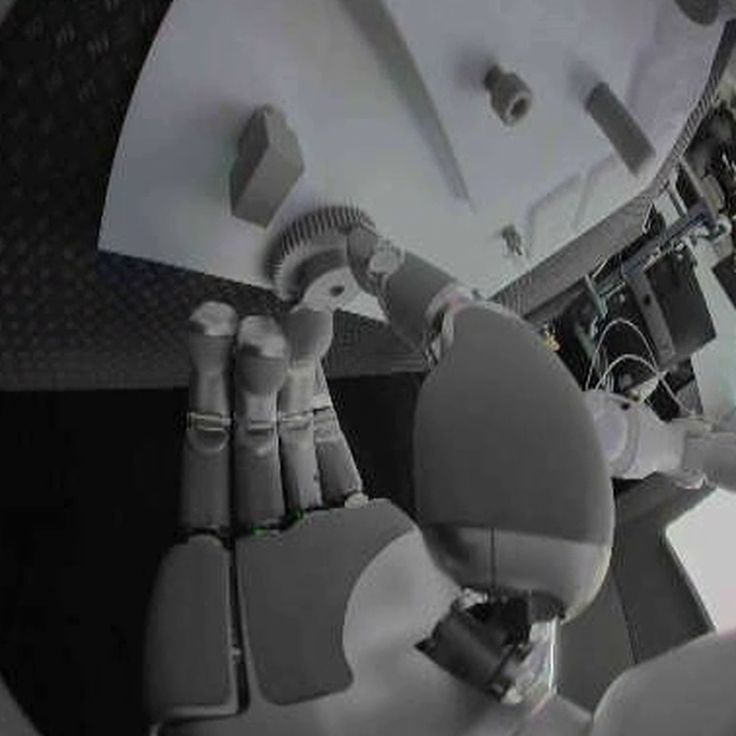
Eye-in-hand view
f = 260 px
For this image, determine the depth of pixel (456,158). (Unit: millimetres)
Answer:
It's 93 mm away.
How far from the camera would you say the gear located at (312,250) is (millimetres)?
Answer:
113 mm, roughly.
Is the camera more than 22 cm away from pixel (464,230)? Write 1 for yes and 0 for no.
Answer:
0
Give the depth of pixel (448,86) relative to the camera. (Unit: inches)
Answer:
About 2.5 in.
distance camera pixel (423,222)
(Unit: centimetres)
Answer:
Approximately 14.7 cm.
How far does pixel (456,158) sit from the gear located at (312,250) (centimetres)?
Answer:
About 7.1 cm.
